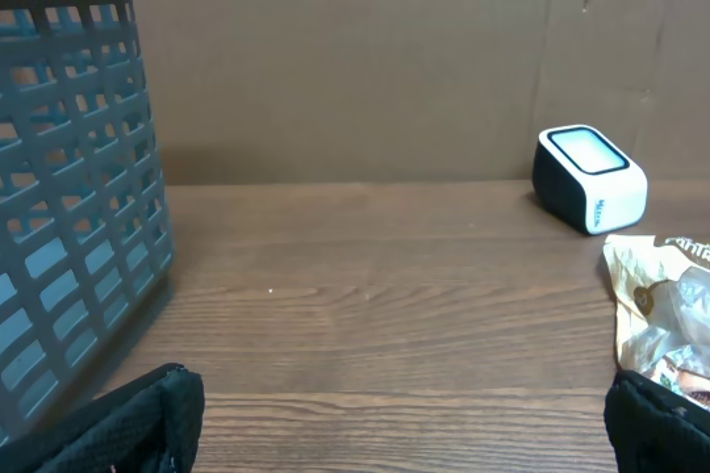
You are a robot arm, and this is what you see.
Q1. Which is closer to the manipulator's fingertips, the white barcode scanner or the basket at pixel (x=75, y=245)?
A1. The basket.

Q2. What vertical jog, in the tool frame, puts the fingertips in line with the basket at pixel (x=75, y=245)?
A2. Down by 45 mm.

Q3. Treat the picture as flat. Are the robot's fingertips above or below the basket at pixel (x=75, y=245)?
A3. Below.

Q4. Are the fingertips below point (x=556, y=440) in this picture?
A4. No.

